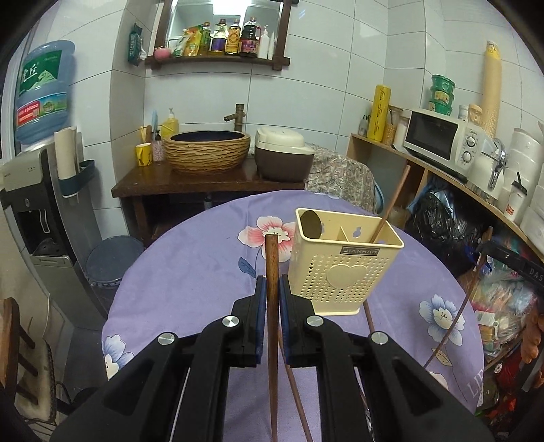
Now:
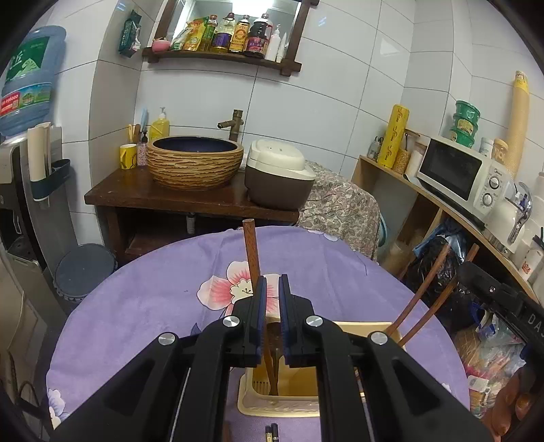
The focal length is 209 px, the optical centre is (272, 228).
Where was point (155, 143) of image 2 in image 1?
[172, 138]
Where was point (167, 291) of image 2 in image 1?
[213, 240]
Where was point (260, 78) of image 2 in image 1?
[255, 74]
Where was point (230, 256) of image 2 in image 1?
[257, 213]
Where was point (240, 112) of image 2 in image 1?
[241, 106]
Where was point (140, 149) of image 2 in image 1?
[155, 147]
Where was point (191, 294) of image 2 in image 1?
[232, 239]
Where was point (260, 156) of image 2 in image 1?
[267, 138]
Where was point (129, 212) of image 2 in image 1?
[152, 202]
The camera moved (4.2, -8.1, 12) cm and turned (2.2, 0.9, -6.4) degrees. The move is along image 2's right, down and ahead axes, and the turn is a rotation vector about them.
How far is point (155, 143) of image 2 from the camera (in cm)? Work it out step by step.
In image 1: (172, 138)
Lens distortion: too large to triangulate
Estimated depth ≈ 67.0 cm
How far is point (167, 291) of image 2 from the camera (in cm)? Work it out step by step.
In image 1: (213, 240)
Lens distortion: too large to triangulate
Estimated depth ≈ 31.2 cm
